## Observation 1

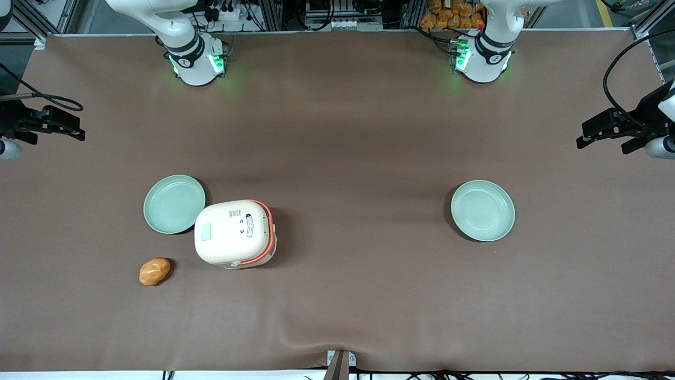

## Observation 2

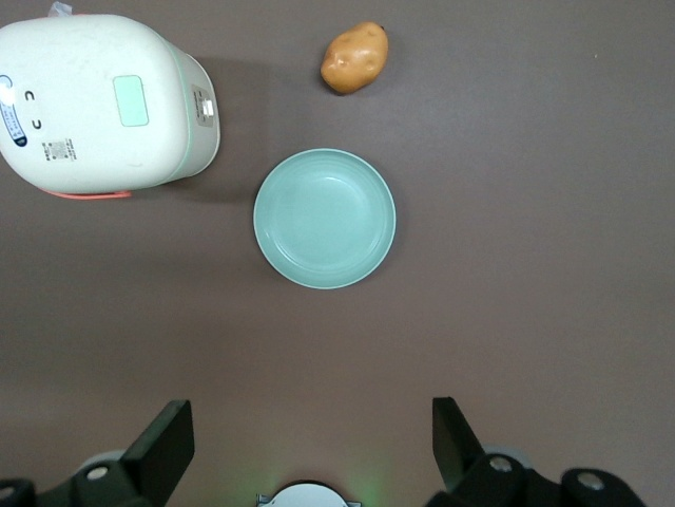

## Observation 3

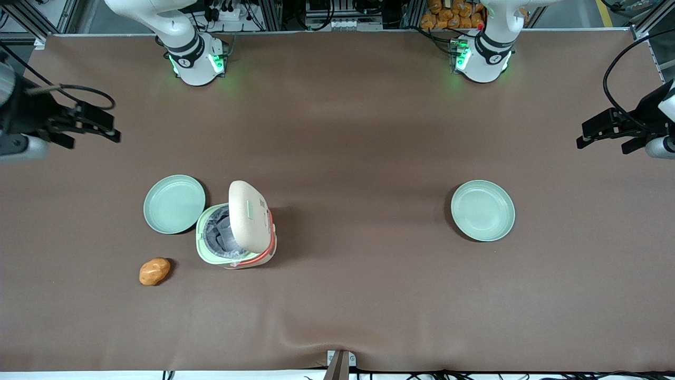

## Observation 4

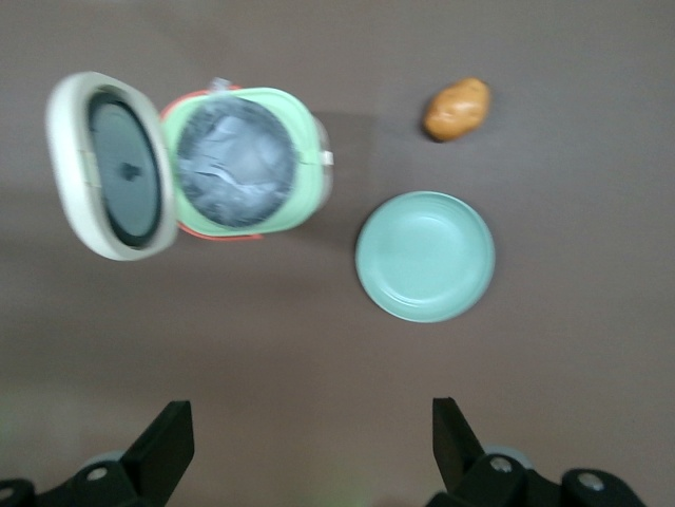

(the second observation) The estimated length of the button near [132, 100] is 4.5 centimetres.
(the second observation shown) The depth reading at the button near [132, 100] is 37.4 centimetres.
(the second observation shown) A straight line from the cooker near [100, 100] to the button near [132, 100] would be 2.9 centimetres long.
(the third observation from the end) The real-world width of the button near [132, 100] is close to 2.6 centimetres.
